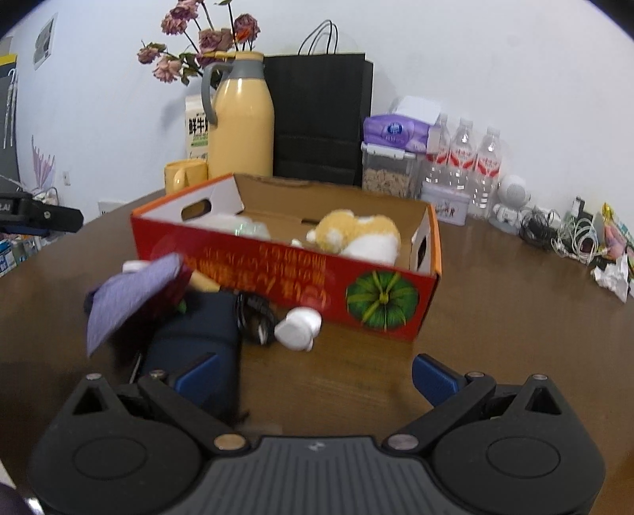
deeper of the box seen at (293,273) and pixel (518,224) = pixel (518,224)
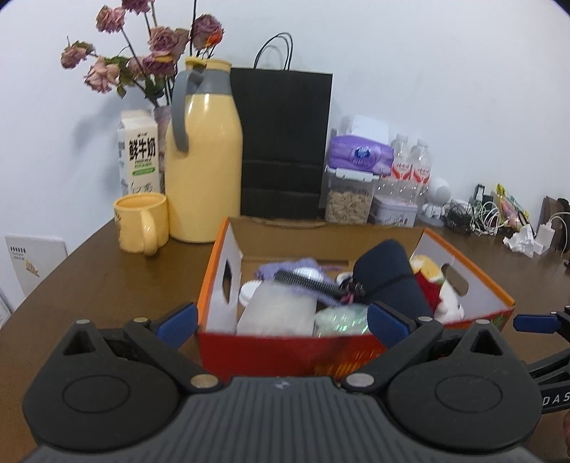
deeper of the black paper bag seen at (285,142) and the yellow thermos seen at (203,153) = the black paper bag
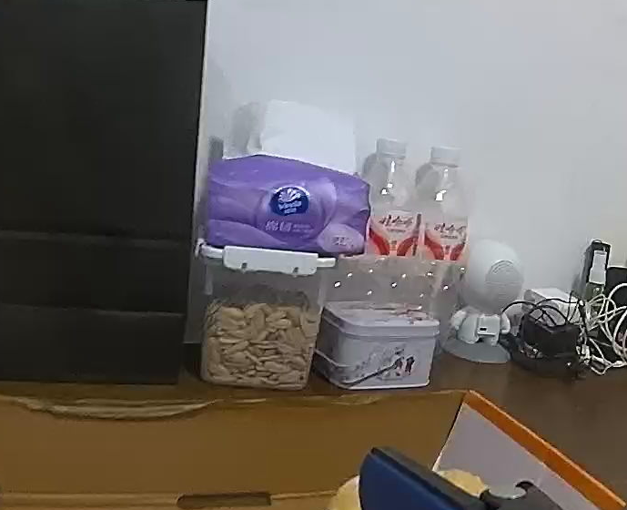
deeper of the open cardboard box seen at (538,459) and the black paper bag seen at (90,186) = the black paper bag
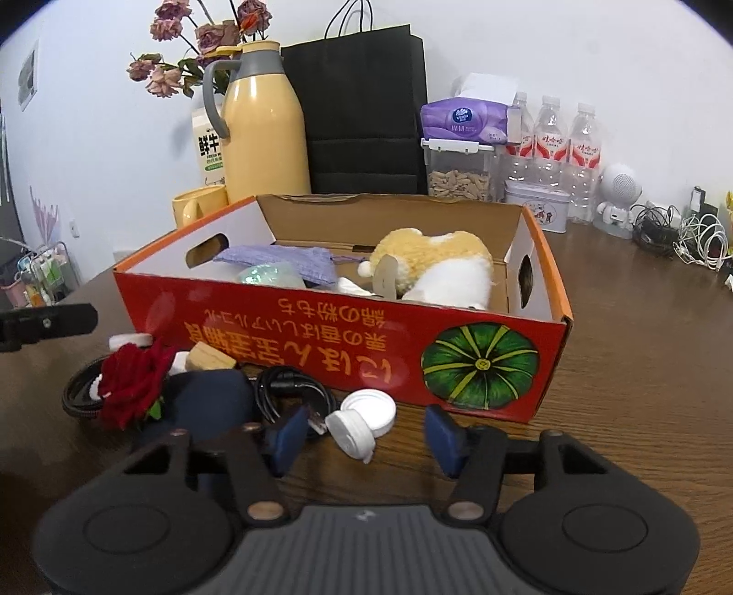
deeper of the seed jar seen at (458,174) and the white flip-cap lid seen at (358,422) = the seed jar
